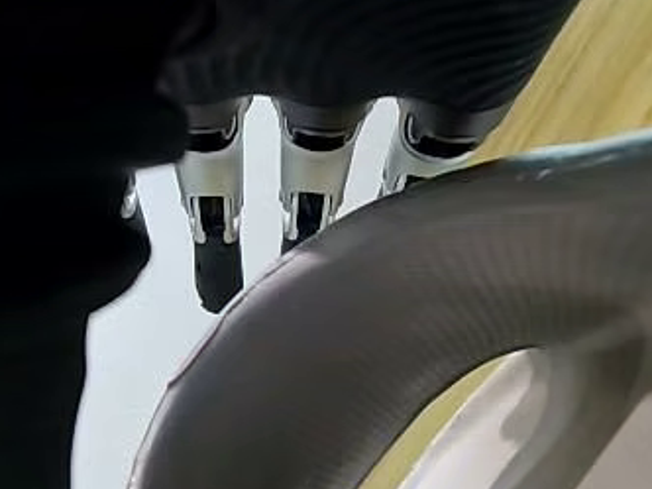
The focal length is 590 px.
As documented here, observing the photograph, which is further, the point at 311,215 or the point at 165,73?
the point at 311,215

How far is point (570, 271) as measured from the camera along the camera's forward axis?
99mm

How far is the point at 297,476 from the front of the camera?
0.111 meters

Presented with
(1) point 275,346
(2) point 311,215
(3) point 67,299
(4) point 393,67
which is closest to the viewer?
(3) point 67,299

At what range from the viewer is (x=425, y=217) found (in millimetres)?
91

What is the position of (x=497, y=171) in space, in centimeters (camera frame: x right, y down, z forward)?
(2.4, -1.0, 8.9)

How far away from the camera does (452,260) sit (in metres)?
0.096

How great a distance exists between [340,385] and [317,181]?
41 mm

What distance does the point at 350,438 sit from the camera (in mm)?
111

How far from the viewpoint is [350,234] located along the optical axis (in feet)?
0.301

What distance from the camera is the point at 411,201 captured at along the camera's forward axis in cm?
9.1

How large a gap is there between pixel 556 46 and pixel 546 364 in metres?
0.148

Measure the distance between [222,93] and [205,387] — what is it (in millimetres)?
46

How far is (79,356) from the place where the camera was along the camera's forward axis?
5.8 centimetres

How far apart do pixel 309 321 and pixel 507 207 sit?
0.034 m

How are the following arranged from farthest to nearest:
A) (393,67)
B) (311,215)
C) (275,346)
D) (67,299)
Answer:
(311,215) > (275,346) > (393,67) > (67,299)

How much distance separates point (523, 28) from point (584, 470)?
79 mm

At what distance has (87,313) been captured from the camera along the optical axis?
5.6 centimetres

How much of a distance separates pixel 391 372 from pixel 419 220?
3.0cm

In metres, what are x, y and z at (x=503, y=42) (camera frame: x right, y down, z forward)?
(0.020, -0.022, 0.074)

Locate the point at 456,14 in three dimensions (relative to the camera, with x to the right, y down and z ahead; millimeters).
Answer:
(13, -23, 67)

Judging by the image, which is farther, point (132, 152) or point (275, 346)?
point (275, 346)

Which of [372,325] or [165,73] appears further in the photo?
[372,325]
